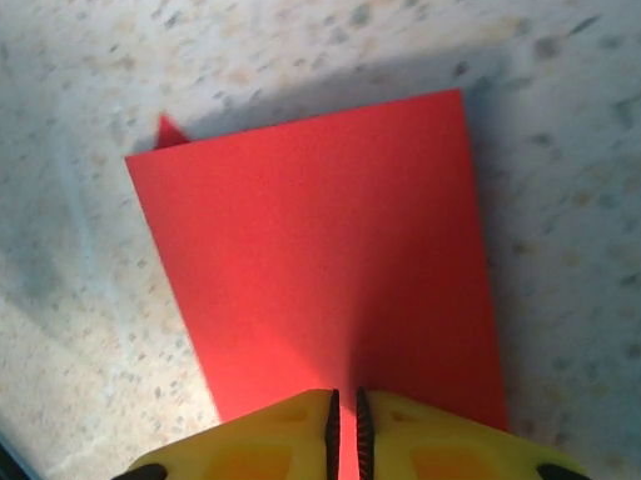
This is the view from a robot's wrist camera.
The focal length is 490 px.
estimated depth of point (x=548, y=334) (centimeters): 7.4
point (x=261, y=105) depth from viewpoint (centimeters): 9.6
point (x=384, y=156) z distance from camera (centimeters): 7.8
